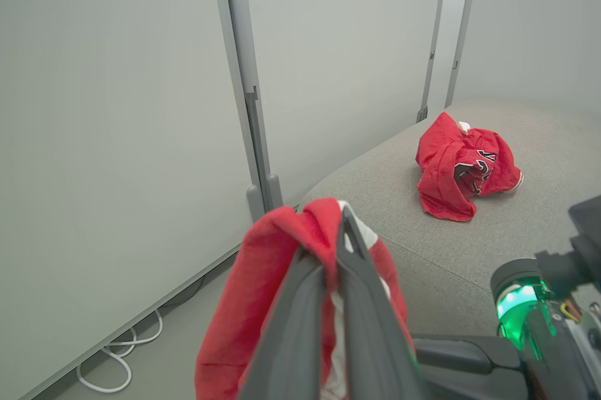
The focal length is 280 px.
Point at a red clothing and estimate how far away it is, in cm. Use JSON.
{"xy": [464, 161], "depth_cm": 43.8}
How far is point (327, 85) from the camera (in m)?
0.910
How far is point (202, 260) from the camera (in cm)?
74.5
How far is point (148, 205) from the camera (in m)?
0.585
